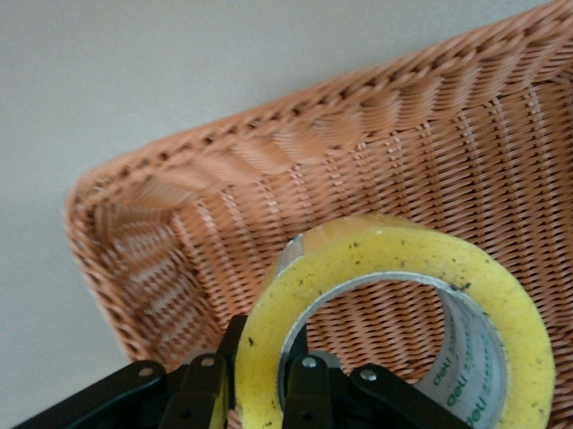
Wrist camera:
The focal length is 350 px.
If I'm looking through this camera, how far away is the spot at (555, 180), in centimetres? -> 22.8 centimetres
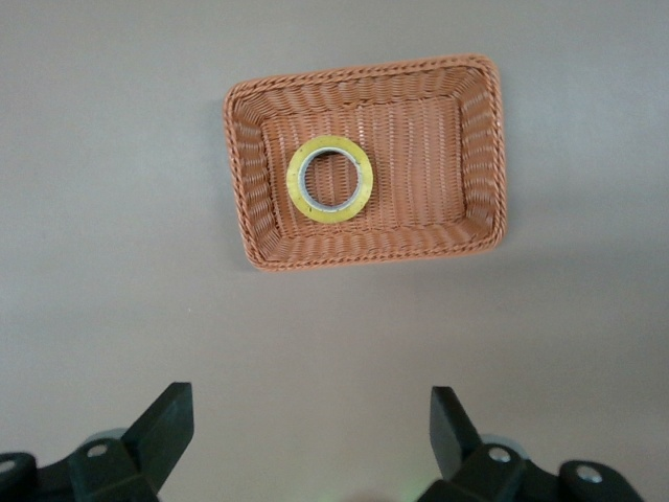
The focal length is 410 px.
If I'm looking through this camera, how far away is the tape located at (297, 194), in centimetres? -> 52.7 centimetres
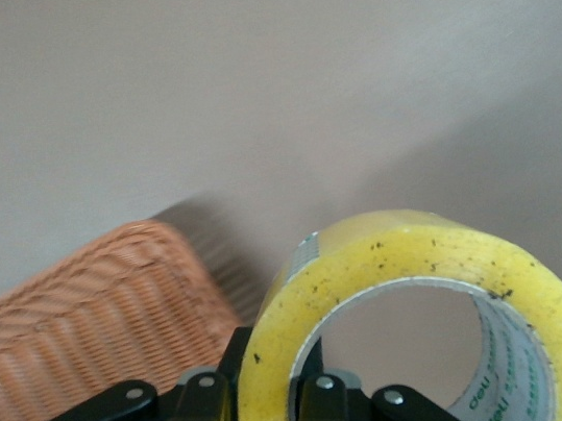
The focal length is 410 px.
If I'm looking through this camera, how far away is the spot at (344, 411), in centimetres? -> 10.3 centimetres
